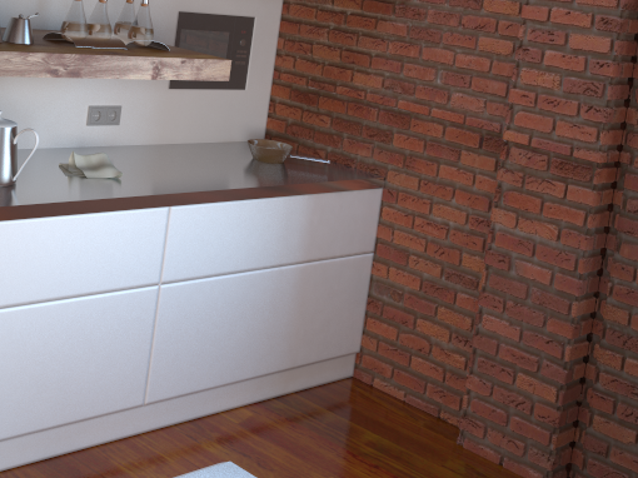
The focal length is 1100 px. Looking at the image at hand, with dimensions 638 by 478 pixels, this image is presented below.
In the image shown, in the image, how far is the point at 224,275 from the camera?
4092 mm

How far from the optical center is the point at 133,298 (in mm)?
3791

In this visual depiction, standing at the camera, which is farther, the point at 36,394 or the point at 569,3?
the point at 569,3

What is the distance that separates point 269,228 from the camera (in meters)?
4.21

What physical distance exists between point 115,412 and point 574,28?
207 centimetres

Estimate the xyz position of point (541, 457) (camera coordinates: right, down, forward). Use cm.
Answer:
(77, 75, 416)

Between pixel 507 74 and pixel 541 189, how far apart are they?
0.49 m

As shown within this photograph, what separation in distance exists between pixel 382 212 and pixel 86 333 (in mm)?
1506

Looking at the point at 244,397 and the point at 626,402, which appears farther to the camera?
the point at 244,397

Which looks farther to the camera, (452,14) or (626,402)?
(452,14)

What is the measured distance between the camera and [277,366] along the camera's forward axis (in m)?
4.45

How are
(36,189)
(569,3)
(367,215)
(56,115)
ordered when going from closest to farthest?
(36,189), (569,3), (56,115), (367,215)

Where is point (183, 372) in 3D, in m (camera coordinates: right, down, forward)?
(-0.49, 0.47, 4.07)

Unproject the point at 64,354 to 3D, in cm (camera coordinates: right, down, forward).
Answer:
(-82, 37, 363)

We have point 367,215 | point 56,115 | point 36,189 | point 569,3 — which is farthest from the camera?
point 367,215

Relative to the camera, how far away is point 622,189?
398 centimetres

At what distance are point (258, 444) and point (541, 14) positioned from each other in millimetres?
1833

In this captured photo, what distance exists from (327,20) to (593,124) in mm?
1399

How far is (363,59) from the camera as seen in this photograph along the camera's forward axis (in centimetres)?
467

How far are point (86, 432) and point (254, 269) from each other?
2.77 ft

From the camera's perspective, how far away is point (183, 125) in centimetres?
470

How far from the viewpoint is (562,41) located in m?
3.90

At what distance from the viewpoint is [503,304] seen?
4191mm
